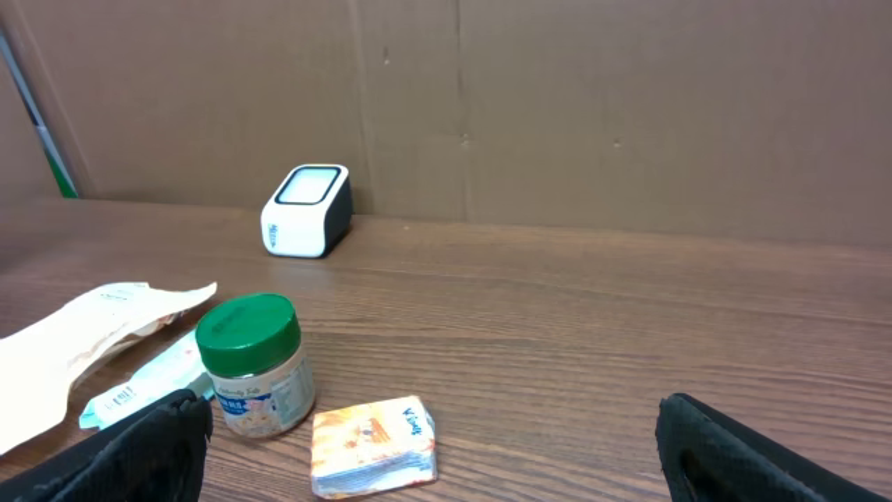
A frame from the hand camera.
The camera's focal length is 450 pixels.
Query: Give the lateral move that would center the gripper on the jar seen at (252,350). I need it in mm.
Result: left: 122 millimeters
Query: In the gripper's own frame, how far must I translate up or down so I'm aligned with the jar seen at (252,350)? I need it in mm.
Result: down: 107 millimeters
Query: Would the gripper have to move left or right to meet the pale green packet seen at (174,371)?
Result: left
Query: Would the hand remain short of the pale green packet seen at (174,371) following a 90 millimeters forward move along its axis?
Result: yes
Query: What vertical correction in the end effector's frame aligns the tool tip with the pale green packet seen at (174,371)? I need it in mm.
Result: down: 165 millimeters
